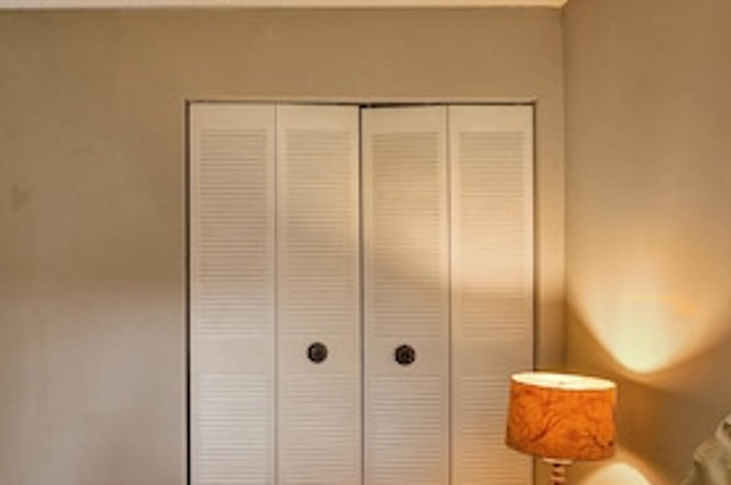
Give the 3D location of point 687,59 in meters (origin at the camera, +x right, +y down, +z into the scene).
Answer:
(0.95, -0.56, 2.37)

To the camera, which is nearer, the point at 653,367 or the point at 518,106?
the point at 653,367

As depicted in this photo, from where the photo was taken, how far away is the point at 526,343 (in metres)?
3.20

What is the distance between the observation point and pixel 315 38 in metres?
3.08

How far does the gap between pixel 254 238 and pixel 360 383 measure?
777mm

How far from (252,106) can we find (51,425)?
5.34 ft

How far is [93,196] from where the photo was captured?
9.59ft

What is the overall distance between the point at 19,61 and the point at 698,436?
9.50 ft

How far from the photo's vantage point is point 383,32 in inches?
123

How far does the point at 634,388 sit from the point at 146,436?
1907 millimetres

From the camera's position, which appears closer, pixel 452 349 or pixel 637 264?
pixel 637 264

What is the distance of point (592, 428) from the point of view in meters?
2.40

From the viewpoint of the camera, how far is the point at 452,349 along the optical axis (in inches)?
124

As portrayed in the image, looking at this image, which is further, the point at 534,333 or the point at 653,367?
the point at 534,333

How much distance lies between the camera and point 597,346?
115 inches

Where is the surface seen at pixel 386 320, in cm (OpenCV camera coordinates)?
(6, 34, 312)

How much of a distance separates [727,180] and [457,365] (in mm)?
1347

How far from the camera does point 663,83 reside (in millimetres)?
2491

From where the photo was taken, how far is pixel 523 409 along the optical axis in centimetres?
247

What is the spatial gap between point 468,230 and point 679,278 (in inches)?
37.6

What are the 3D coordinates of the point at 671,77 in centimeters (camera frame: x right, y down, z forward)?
(94, -52, 245)
